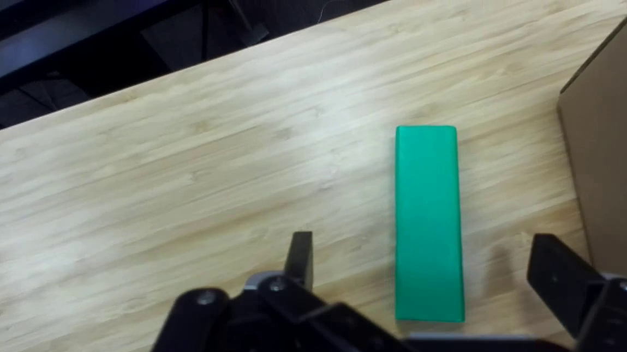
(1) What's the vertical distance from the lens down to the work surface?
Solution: Around 19.7 centimeters.
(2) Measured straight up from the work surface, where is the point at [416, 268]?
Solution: Around 1.7 centimeters.
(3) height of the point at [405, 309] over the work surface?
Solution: Around 1.8 centimeters.
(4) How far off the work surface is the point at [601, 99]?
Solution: Around 3.5 centimeters.
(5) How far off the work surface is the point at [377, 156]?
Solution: Around 0.0 centimeters.
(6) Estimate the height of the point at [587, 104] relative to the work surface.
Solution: Around 2.6 centimeters.
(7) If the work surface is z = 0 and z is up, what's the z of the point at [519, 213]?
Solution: Around 0.0 centimeters.
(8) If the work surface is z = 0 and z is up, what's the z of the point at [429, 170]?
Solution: Around 1.7 centimeters.
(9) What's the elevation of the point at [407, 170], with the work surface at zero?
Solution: Around 1.7 centimeters.
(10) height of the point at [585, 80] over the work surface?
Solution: Around 2.8 centimeters.
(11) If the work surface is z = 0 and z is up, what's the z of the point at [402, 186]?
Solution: Around 1.6 centimeters.
